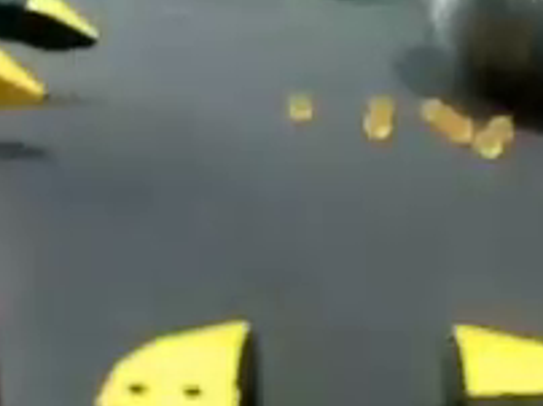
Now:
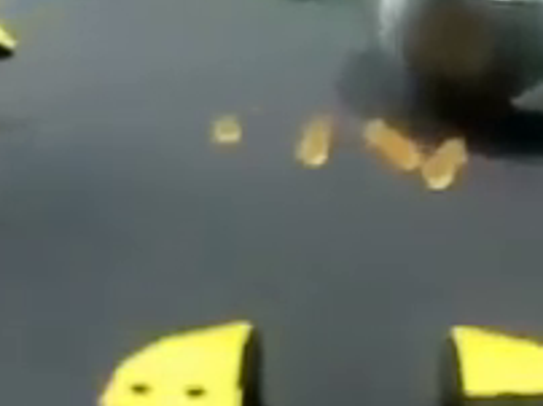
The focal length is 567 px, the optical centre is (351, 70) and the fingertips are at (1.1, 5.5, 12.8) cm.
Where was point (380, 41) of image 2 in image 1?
[434, 28]
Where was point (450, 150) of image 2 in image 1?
[498, 126]
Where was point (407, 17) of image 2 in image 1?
[458, 7]
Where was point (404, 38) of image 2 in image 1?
[456, 26]
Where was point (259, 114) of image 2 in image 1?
[324, 95]
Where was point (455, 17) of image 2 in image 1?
[501, 8]
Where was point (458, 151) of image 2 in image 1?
[505, 127]
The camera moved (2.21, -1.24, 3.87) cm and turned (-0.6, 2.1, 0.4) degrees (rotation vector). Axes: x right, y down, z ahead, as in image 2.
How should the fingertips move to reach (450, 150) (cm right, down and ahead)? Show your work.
Match in image 1: (498, 126)
Lens distortion: small
Without the rotation = (498, 126) rotated by (0.6, -2.1, -0.4) degrees = (476, 119)
Parallax in y = 119 - 150 = -31 px
Pixels from centre = 119 - 70 = 49 px
Depth = (focal length * move down - pixels from centre * move ahead) / parallax = (567 * (-1.24) - 49 * 3.87) / (-31) = (-703.08 - 189.63) / (-31) = -892.71 / (-31) = 28.8 cm
Right of the camera = (x - centre x) * depth / focal length = (450 - 351) * 28.8 / 567 = 5.0 cm
Down from the camera = (y - centre y) * depth / focal length = (150 - 70) * 28.8 / 567 = 4.1 cm
From the fingertips = (right, down, depth) - fingertips = (5.0, 4.1, 28.8) - (1.1, 5.5, 12.8) = (3.9, -1.4, 16.0) cm
Is that point where the fingertips would close? no
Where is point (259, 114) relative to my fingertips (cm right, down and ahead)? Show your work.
Match in image 1: (324, 95)
Lens distortion: small
Without the rotation = (324, 95) rotated by (0.6, -2.1, -0.4) degrees = (303, 89)
Parallax in x = 303 - 259 = 44 px
Pixels from centre = 303 - 351 = -48 px
Depth = (focal length * move right - pixels from centre * move ahead) / parallax = (567 * 2.21 - (-48) * 3.87) / 44 = (1253.07 - (-185.76)) / 44 = 1438.83 / 44 = 32.7 cm
Right of the camera = (x - centre x) * depth / focal length = (259 - 351) * 32.7 / 567 = -5.3 cm
Down from the camera = (y - centre y) * depth / focal length = (114 - 70) * 32.7 / 567 = 2.5 cm
From the fingertips = (right, down, depth) - fingertips = (-5.3, 2.5, 32.7) - (1.1, 5.5, 12.8) = (-6.4, -3.0, 19.9) cm
Is that point where the fingertips would close? no
